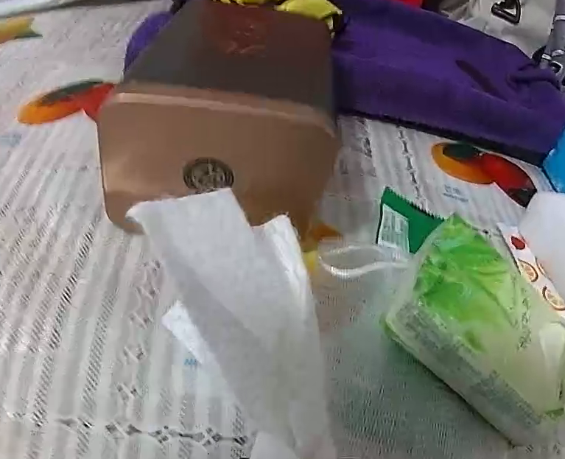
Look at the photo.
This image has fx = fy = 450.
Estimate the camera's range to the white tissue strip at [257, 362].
Looks like 3.8 in.
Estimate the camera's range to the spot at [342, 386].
Looks like 5.6 in.
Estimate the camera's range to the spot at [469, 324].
Looks like 5.1 in.
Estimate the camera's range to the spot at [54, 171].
Looks like 7.8 in.
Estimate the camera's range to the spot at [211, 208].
Looks like 4.1 in.
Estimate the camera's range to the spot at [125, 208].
Looks like 6.6 in.
